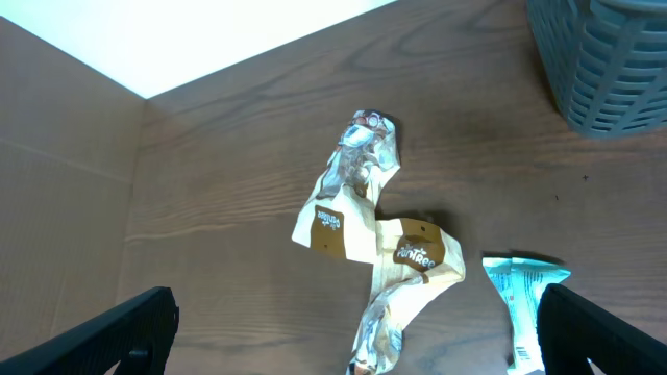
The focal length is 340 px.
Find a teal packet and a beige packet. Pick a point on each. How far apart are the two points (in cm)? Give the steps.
Teal packet: at (522, 276), depth ≈ 35.5 cm
Beige packet: at (335, 229), depth ≈ 46.0 cm
Gap across the image ≈ 20.2 cm
Depth gap = 46.0 - 35.5 = 10.5 cm
Distance = sqrt(gap across the image^2 + depth gap^2) = sqrt(20.2^2 + 10.5^2) = 22.8 cm
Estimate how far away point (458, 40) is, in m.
0.51
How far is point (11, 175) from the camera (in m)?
0.55
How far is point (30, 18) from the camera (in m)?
0.59
